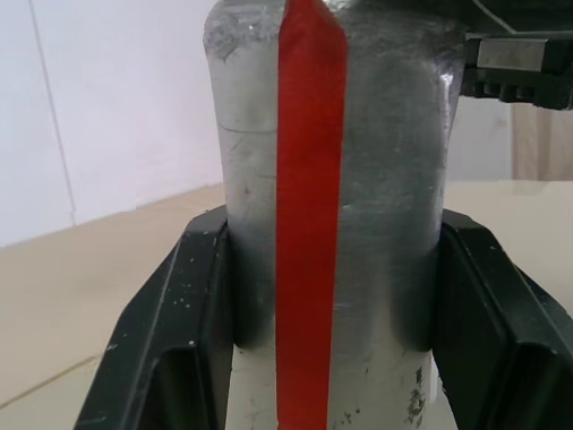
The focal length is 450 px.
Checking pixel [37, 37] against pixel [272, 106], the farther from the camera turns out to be pixel [37, 37].
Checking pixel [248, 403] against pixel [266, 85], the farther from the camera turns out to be pixel [248, 403].
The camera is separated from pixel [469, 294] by 0.07 m.
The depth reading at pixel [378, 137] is 0.06 m.
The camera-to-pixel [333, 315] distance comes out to 0.07 m.
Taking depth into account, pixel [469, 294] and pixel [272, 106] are 0.04 m apart.
